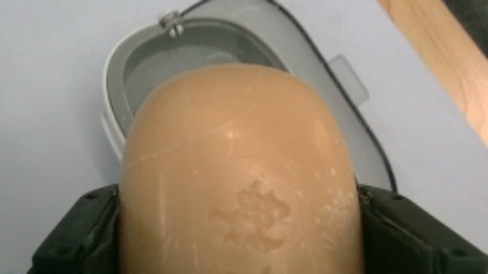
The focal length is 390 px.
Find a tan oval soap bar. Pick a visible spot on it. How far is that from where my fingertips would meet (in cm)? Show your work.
Where the fingertips would meet: pixel (237, 213), depth ≈ 11.2 cm
Tan oval soap bar: pixel (242, 256), depth ≈ 7.0 cm
Forward = object depth - fingertip depth = 7.0 - 11.2 = -4.2 cm
Right of the fingertips ≈ -0.2 cm
Down from the fingertips ≈ 0.5 cm
Straight-line distance = √(forward² + right² + down²) = √((-4.2)² + (-0.2)² + 0.5²) = 4.2 cm
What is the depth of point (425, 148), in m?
0.215
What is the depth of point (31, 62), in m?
0.197
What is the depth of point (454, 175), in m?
0.214
